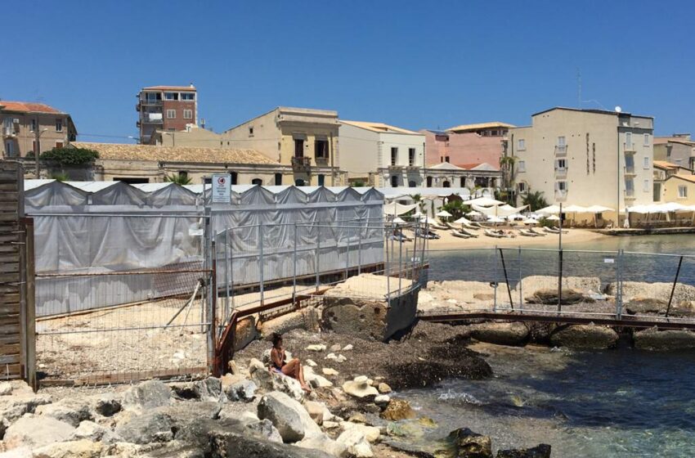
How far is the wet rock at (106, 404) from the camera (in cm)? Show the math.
Edge pixels: (95, 406), (121, 406)
Real size ≈ 34.5 cm
Size in pixels = 121 - 95 = 26 px
Focal length ≈ 670 px
Depth = focal length · real size / size in pixels = 670 · 34.5 / 26 = 889.0 cm
